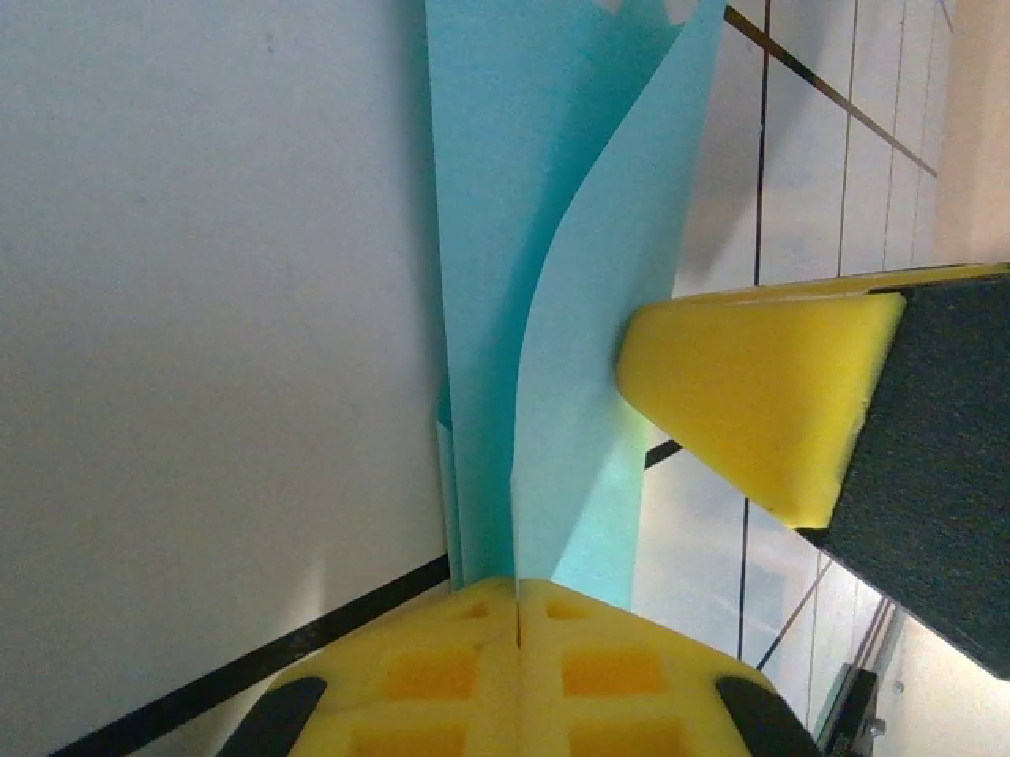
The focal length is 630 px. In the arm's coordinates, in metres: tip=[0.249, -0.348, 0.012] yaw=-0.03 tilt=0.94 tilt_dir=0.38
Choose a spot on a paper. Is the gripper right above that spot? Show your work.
Paper: pixel (570, 103)
Going straight down, the gripper lands at: (481, 598)
Offset right in the picture ~ 0.019 m
Offset up in the picture ~ 0.078 m
Picture right, in the arm's axes = (cos(yaw), sin(yaw)) = (cos(-0.03), sin(-0.03)) = (1.000, -0.030)
Picture up, in the arm's axes = (-sin(yaw), cos(yaw)) = (0.030, 1.000)
Move = offset right * picture right + offset up * picture up = 0.019 * (1.000, -0.030) + 0.078 * (0.030, 1.000) = (0.021, 0.077) m
Target = tip + move = (0.249, -0.348) + (0.021, 0.077) = (0.270, -0.271) m
Distance to move = sqrt(0.021**2 + 0.077**2) = 0.080 m
Lined up (within 0.02 m)? 0.080 >= 0.02, so no
